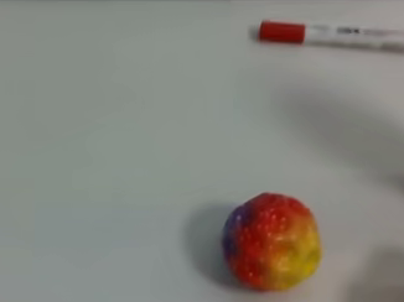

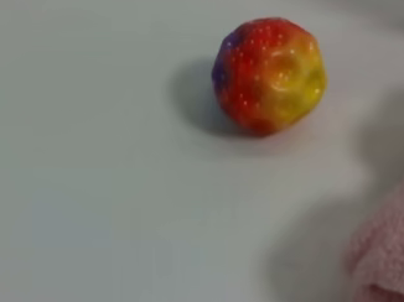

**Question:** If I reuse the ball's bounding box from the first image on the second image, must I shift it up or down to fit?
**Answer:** up

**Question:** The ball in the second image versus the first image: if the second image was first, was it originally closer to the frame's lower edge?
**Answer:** no

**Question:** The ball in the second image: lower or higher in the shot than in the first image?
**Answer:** higher

